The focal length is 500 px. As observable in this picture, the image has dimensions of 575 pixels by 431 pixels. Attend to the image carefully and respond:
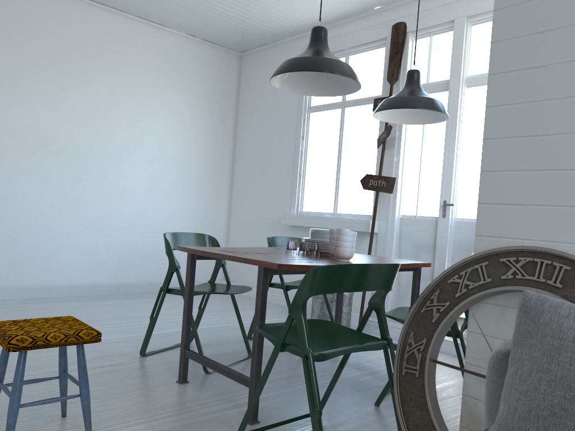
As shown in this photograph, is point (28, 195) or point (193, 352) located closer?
point (193, 352)

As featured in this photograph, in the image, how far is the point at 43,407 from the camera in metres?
2.82

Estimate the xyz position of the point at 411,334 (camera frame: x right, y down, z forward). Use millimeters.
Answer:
(595, 527, 2381)

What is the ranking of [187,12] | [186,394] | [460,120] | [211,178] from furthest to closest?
[211,178] > [187,12] > [460,120] > [186,394]

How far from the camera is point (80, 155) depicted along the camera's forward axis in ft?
20.3

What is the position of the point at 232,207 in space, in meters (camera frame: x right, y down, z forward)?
(-0.85, -0.27, 7.69)

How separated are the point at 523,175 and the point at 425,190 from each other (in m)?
3.15

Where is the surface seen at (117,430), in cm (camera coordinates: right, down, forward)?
(-89, 108, 260)

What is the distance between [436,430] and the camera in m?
2.19

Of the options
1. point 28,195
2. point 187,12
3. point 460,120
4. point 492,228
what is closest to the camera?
point 492,228

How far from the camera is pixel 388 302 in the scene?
547 cm

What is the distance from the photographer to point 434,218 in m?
5.15

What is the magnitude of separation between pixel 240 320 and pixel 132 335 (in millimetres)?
1102

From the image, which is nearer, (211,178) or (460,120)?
(460,120)

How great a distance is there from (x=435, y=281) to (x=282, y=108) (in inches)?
198

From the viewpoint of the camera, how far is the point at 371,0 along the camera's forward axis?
5.55 m

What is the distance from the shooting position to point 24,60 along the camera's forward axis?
571cm

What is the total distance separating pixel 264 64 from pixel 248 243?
264 cm

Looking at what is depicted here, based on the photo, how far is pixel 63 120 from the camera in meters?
6.04

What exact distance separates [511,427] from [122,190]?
595 centimetres

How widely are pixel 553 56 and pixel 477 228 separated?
2.58 feet

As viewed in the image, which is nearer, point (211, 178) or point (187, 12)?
point (187, 12)

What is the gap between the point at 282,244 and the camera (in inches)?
193
